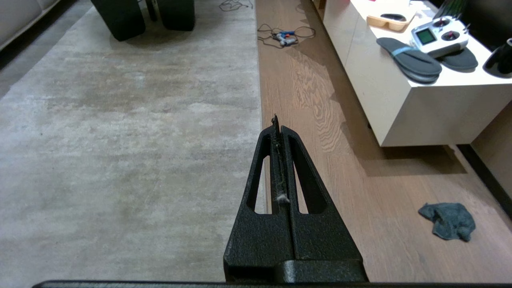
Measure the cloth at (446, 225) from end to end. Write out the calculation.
Actual size ~ 13.1 cm
Edge pixels: (445, 240), (448, 203)
Apparent size = sqrt((448 - 445)**2 + (240 - 203)**2) = 37 px
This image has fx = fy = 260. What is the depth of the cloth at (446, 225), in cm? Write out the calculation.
Distance from the camera = focal length * actual size / apparent size = 260 * 13.1 / 37 = 92.1 cm
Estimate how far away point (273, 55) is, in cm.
169.2
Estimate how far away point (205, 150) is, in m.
1.17
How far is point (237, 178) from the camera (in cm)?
106.7
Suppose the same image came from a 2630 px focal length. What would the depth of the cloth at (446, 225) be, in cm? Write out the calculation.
Distance from the camera = focal length * actual size / apparent size = 2630 * 13.1 / 37 = 931.2 cm
